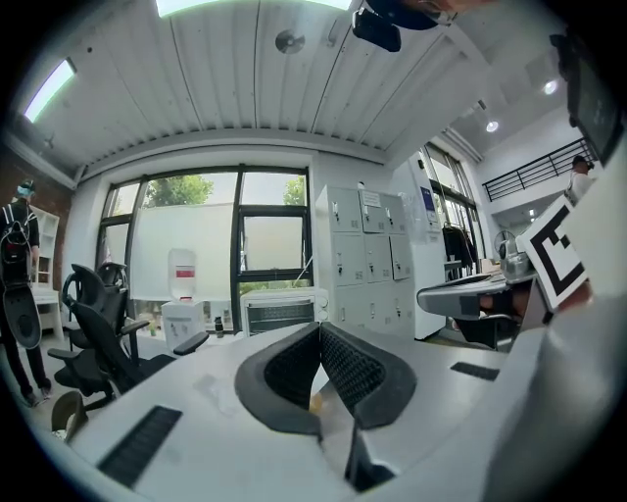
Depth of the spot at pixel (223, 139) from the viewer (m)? 1.38 m
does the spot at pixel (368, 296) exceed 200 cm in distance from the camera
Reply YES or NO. NO
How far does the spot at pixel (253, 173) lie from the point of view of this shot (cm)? 186 cm
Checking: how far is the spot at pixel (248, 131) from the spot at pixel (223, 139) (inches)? 13 in
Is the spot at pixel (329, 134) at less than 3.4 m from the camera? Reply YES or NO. YES
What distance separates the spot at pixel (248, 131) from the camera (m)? 1.46 m
